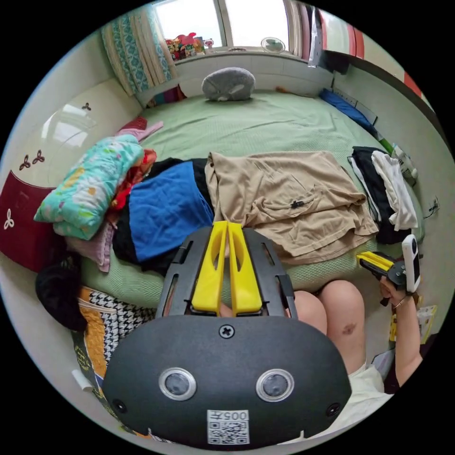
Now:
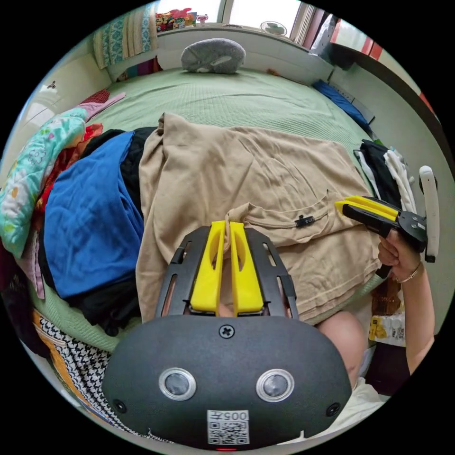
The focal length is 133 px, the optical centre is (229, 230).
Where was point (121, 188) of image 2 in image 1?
[200, 195]
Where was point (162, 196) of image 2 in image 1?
[222, 196]
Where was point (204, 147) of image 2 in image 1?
[238, 171]
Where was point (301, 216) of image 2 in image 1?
[295, 201]
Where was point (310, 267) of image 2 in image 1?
[303, 229]
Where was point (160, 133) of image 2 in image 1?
[211, 165]
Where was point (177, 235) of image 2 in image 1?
[231, 212]
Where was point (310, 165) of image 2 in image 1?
[302, 170]
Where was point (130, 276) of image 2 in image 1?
hidden
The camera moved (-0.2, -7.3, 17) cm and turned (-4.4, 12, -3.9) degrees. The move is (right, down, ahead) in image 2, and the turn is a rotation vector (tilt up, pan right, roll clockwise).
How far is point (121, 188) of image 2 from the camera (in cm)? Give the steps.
Match in image 1: (200, 195)
Lens distortion: too large to triangulate
Depth ≈ 11.9 cm
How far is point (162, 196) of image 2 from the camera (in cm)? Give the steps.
Match in image 1: (222, 196)
Lens distortion: too large to triangulate
Depth ≈ 13.4 cm
